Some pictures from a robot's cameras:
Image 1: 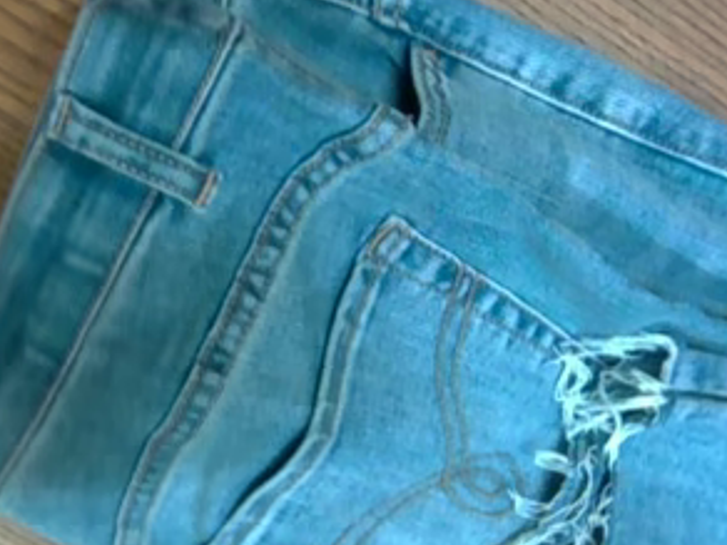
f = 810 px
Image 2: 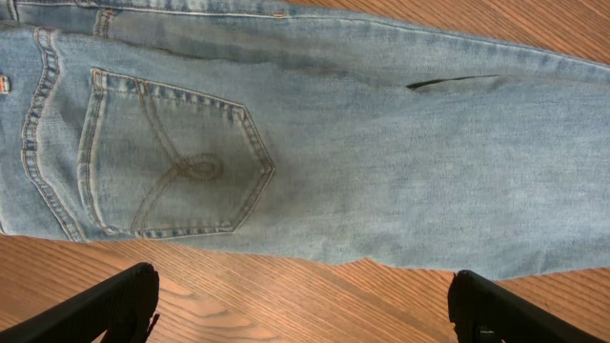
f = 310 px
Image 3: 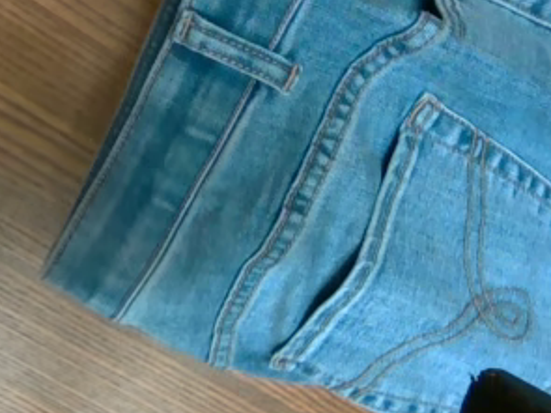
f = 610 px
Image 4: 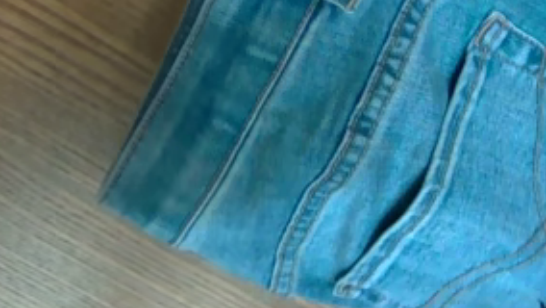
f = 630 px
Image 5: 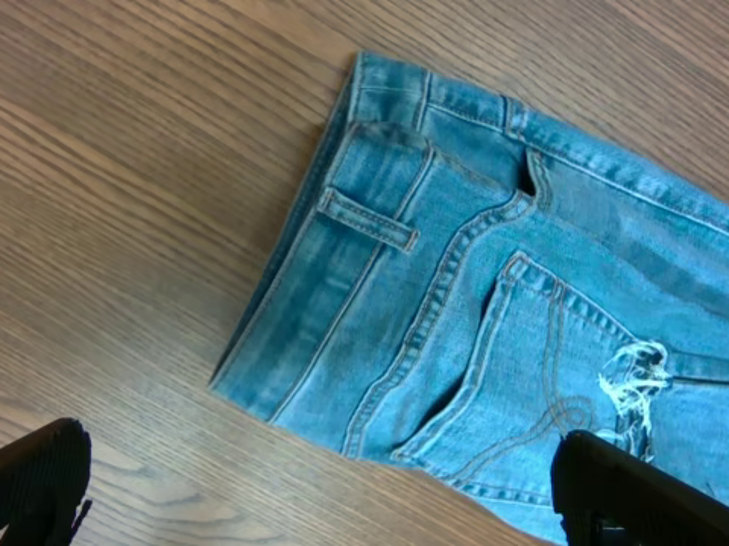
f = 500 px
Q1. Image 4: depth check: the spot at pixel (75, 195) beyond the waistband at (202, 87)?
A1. yep

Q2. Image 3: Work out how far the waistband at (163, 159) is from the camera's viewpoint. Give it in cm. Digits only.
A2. 22.9

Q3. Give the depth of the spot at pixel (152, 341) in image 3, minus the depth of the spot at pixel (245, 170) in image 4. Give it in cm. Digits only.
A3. 6.6

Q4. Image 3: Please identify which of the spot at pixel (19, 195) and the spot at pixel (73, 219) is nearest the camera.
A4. spot at pixel (73, 219)

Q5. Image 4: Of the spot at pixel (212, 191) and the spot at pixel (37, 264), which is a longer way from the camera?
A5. spot at pixel (37, 264)

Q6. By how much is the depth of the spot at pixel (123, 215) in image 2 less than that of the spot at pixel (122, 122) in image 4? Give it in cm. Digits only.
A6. 4.2

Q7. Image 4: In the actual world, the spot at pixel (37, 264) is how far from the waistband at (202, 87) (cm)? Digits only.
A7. 14.1

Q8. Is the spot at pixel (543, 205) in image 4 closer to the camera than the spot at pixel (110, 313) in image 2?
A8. nope

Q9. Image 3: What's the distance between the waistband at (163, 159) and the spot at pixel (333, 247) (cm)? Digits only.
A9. 7.5

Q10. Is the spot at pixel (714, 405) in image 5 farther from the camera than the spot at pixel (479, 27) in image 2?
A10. yep

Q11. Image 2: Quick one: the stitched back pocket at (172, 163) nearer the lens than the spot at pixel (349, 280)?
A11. yep

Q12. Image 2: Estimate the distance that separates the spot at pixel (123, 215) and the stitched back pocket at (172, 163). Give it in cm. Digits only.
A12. 5.8

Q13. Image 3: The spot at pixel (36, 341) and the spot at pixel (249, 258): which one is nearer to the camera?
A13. spot at pixel (249, 258)

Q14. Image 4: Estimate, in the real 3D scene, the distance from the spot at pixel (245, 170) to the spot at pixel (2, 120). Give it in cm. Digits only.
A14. 12.6

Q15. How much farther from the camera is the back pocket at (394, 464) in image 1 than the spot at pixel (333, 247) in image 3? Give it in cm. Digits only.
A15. 4.3

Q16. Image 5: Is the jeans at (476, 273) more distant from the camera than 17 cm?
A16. yep

